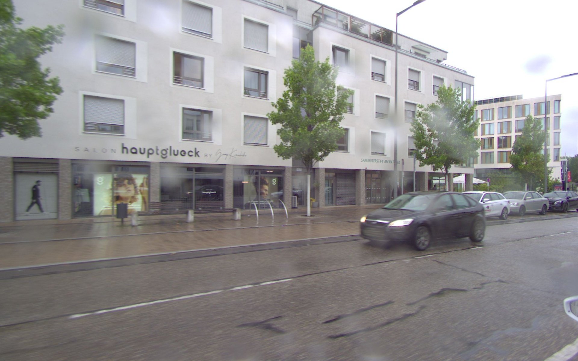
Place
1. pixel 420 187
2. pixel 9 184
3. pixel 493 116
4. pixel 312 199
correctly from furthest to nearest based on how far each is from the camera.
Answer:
pixel 493 116, pixel 420 187, pixel 312 199, pixel 9 184

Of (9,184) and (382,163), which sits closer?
(9,184)

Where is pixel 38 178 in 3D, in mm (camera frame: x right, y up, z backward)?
(-11865, 175, -13947)

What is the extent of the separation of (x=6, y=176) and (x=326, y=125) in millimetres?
14938

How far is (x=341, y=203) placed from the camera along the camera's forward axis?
76.7ft

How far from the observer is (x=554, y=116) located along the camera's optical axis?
208 ft

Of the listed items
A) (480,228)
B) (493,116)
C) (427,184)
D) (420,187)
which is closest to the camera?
(480,228)

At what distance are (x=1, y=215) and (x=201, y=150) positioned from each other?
30.7 feet

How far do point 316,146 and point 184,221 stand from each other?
24.1 feet

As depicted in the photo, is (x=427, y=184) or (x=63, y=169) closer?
(x=63, y=169)

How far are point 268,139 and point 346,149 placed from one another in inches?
271

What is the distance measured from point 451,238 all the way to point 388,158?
1831 centimetres

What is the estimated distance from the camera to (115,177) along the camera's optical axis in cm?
1564

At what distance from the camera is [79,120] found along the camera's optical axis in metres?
14.6

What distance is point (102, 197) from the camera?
1539 cm

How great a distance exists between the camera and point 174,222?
41.3 feet

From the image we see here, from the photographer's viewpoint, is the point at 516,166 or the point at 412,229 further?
the point at 516,166

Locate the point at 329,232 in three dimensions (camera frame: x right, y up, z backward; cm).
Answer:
(128, -161, -992)

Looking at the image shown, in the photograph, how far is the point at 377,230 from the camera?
8.28m

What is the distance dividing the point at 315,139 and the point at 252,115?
20.9 feet

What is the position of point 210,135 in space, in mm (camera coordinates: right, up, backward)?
(-4915, 2730, -17983)

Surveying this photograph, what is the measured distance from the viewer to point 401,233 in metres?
7.95

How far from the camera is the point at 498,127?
69.1 metres
